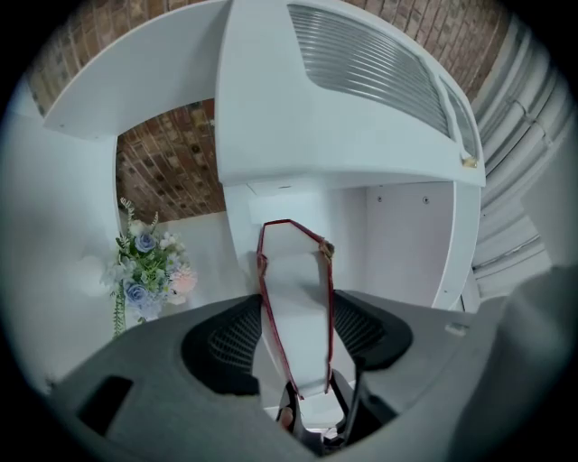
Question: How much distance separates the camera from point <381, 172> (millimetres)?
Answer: 91 millimetres

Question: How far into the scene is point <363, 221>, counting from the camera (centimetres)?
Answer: 38.3 centimetres

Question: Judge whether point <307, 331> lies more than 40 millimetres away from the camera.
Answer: Yes

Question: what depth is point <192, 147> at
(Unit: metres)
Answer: 0.427 metres

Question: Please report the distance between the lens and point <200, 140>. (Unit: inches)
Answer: 16.4 inches

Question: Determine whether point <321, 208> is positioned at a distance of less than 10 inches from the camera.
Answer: No

